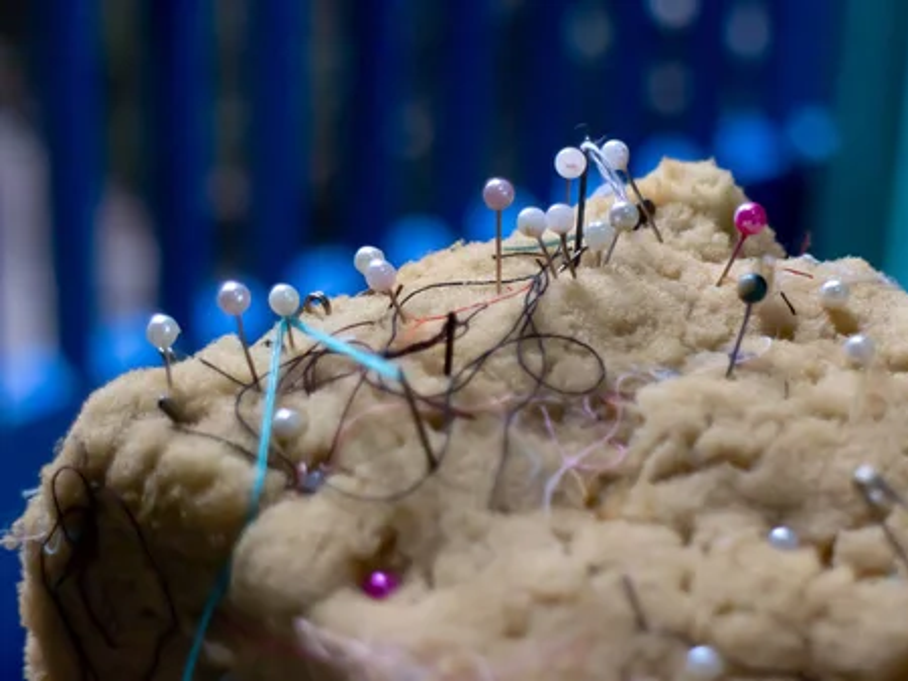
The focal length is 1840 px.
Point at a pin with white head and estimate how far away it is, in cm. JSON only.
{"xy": [498, 205], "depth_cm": 25.8}
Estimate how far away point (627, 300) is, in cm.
24.6
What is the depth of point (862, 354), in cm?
23.8
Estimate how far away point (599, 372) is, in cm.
23.5
